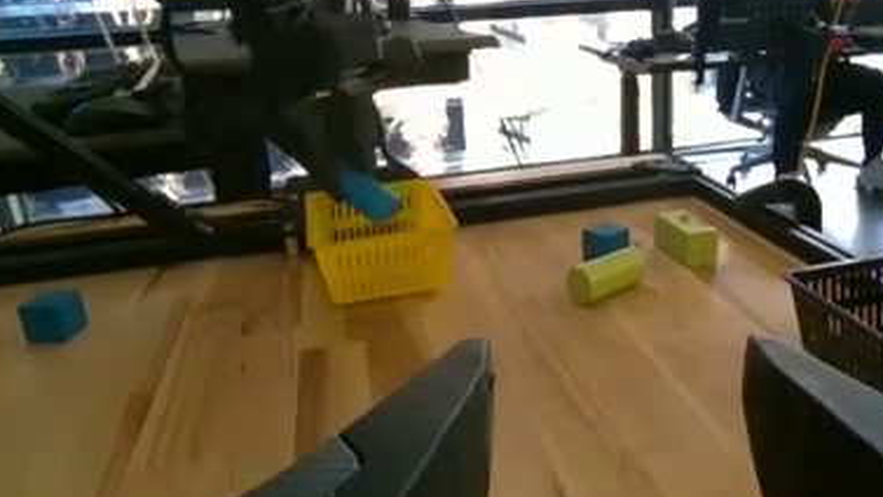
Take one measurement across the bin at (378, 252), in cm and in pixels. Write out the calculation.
Real span ≈ 11.1 cm
Edges: (311, 250), (457, 231)
Apparent span = √((457 − 311)² + (250 − 231)²) = 147 px
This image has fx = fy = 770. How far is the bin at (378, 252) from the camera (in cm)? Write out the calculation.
Depth = focal length × real span ÷ apparent span = 770 × 11.1 ÷ 147 = 58.1 cm
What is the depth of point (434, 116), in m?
3.379
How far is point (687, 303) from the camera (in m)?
0.581
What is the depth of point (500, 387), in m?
0.475
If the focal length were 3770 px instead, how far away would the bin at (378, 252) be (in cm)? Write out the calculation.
Depth = focal length × real span ÷ apparent span = 3770 × 11.1 ÷ 147 = 284.7 cm
